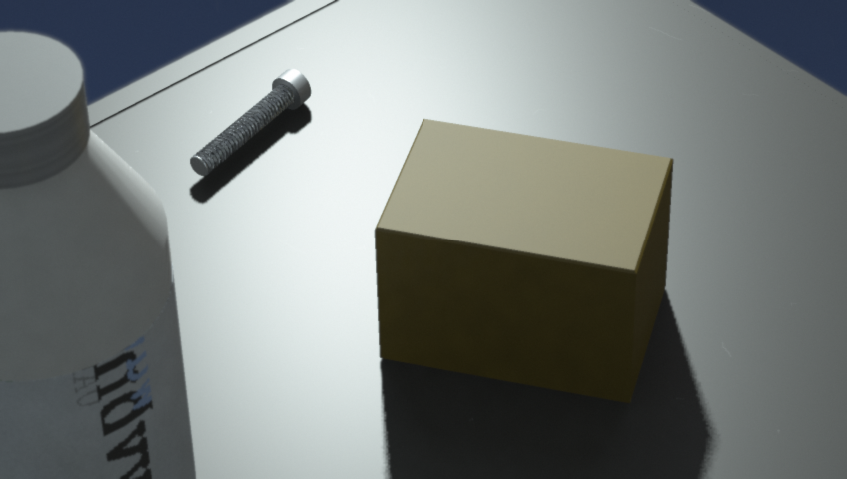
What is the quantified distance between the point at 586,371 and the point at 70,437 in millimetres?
132

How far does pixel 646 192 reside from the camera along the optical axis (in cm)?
56.5

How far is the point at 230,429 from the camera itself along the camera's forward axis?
0.57 m

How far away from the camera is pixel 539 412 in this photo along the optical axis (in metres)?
0.57

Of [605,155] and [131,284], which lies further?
[605,155]

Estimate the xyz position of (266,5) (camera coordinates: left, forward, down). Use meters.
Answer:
(0.202, 3.274, -0.301)

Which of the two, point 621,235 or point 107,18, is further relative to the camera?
point 107,18

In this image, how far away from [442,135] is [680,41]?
4.51 inches

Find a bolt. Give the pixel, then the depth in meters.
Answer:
(253, 120), 0.640 meters

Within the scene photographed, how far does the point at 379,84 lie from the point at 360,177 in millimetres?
38

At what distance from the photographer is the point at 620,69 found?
26.12 inches

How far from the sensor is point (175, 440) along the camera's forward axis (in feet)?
1.68

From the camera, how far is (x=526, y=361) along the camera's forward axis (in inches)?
22.49

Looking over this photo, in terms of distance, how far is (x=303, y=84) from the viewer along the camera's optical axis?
0.65m

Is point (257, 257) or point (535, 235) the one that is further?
point (257, 257)

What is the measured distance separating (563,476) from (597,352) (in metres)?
0.03

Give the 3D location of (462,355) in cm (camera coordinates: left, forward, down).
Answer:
(-0.9, 57.5, 2.6)

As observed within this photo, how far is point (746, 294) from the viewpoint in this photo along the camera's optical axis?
0.60 metres
